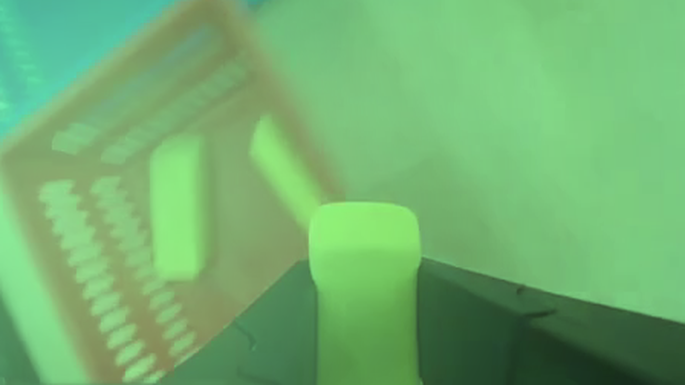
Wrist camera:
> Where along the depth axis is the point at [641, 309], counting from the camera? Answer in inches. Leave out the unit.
6.8
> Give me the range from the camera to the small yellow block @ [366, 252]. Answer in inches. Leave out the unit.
3.6
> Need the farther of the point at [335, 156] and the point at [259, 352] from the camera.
point at [335, 156]
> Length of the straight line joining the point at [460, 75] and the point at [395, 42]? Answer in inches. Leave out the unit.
1.1
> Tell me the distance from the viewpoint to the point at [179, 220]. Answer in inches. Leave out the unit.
8.0
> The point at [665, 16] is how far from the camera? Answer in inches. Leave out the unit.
6.6
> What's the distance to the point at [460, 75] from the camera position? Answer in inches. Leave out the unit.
7.3
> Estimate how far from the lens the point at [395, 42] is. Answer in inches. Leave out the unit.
7.5
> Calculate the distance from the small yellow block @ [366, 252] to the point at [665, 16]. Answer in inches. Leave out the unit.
5.7
